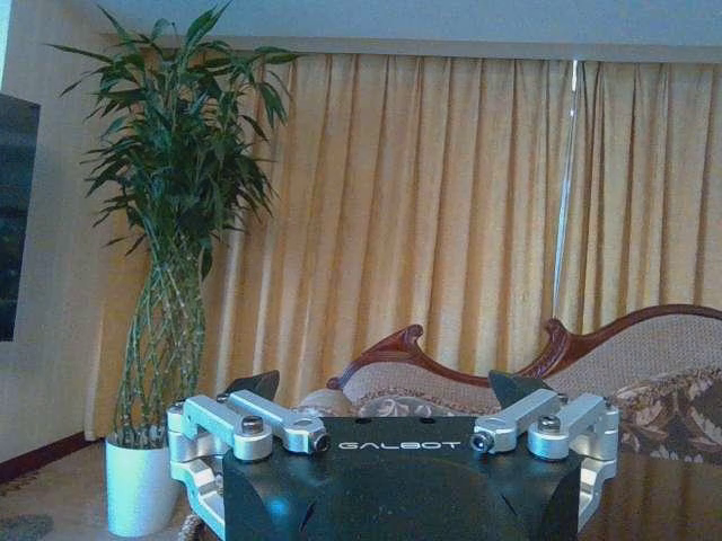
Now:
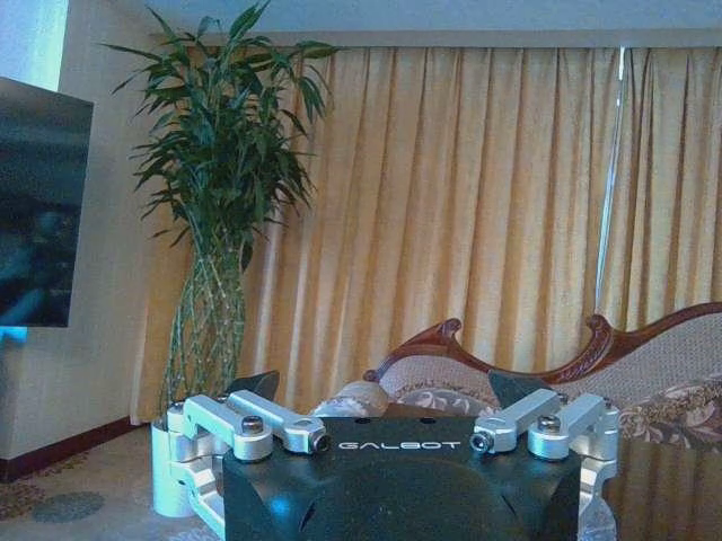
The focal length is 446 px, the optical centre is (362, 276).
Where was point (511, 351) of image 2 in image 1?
[473, 355]
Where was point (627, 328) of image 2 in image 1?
[583, 331]
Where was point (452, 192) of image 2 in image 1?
[415, 198]
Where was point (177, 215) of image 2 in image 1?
[133, 223]
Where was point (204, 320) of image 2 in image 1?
[162, 330]
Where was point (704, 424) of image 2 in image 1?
[652, 423]
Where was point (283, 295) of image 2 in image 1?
[246, 303]
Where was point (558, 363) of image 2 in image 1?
[518, 367]
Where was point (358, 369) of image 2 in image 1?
[321, 377]
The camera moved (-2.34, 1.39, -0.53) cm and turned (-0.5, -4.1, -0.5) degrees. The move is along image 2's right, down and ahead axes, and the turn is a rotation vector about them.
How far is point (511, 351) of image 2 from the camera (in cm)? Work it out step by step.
In image 1: (473, 355)
Lens distortion: small
Corrected for the turn = (473, 355) rotated by (0.5, 4.1, 0.5) degrees = (507, 354)
Disparity in x = 507 - 511 = -4 px, too small to triangulate
Depth ~ 229.3 cm
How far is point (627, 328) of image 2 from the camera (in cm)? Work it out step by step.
In image 1: (583, 331)
Lens distortion: small
Corrected for the turn = (583, 331) rotated by (0.5, 4.1, 0.5) degrees = (624, 331)
Disparity in x = 624 - 627 = -3 px, too small to triangulate
Depth ~ 217.4 cm
